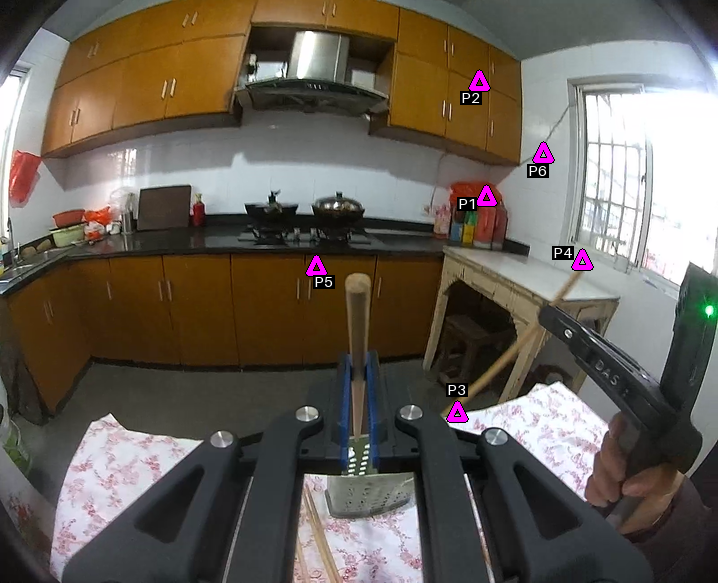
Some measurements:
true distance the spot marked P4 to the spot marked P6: 0.82 m.
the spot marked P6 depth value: 1.46 m.
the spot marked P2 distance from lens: 1.38 m.
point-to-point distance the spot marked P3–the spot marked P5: 1.08 m.
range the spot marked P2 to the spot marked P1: 0.90 m.
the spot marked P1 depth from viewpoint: 1.84 m.
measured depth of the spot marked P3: 1.33 m.
